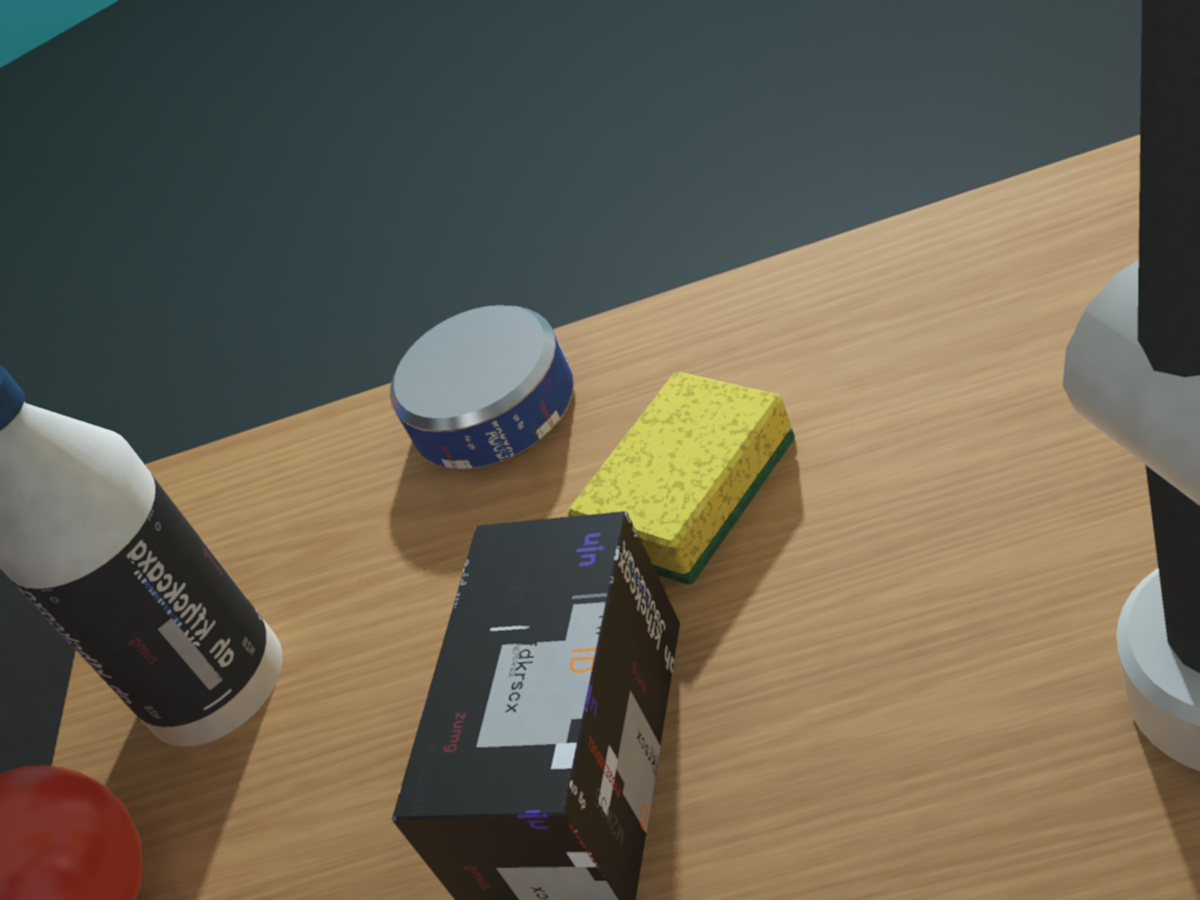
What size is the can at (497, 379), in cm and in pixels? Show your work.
Actual size ≈ 8.2 cm
Endpoints: (404, 426), (561, 348)
Size in the image = √((561 - 404)² + (426 - 348)²) = 175 px
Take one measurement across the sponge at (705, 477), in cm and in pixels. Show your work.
Actual size ≈ 6.1 cm
Endpoints: (633, 426), (746, 506)
Size in the image = √((746 - 633)² + (506 - 426)²) = 138 px
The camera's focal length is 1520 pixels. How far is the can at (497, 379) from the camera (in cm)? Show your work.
Depth = focal length × actual size / size in the image = 1520 × 8.2 / 175 = 71.2 cm
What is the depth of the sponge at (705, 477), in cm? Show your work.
Depth = focal length × actual size / size in the image = 1520 × 6.1 / 138 = 67.2 cm
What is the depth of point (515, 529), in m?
0.578
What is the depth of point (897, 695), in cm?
55.6
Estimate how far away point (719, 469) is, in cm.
62.8
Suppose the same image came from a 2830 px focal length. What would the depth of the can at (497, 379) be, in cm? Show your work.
Depth = focal length × actual size / size in the image = 2830 × 8.2 / 175 = 132.6 cm
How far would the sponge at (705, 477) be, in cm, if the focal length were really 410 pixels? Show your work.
Depth = focal length × actual size / size in the image = 410 × 6.1 / 138 = 18.1 cm
